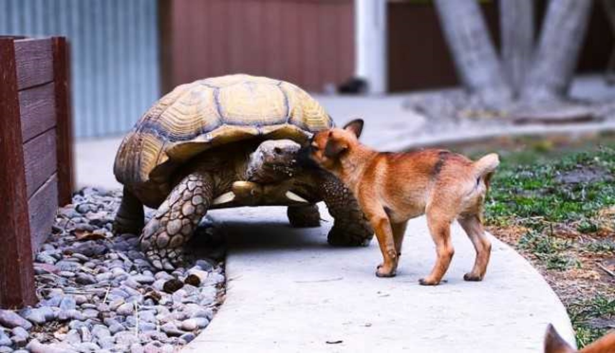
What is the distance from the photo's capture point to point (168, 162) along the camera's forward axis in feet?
20.6

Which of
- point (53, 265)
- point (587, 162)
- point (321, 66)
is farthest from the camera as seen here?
point (321, 66)

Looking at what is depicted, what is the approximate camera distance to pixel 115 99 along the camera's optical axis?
15336 mm

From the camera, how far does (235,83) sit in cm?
652

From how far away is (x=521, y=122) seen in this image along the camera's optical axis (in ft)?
53.1

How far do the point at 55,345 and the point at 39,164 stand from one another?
7.04 ft

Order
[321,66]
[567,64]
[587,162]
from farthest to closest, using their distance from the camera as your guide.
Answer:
[321,66], [567,64], [587,162]

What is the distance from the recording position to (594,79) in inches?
1056

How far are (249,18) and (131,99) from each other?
20.1ft

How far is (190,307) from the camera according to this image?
5.39m

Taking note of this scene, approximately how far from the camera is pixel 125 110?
50.7 feet

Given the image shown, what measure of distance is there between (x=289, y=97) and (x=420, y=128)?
9.39 m

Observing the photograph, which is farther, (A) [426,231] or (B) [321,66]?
(B) [321,66]

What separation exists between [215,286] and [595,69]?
84.5 ft

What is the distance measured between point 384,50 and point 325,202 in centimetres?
1634

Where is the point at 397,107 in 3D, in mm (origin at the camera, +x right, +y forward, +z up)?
(1532, 19297, 1177)

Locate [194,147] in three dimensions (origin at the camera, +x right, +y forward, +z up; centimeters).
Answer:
(-62, 618, 16)

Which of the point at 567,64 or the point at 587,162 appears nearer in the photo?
the point at 587,162

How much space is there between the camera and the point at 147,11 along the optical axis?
51.1 ft

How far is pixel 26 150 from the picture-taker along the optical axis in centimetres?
616

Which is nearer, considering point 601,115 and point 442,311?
point 442,311

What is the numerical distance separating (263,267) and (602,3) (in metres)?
19.3

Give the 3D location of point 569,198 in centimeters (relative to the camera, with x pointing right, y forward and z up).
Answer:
(174, 753, -15)
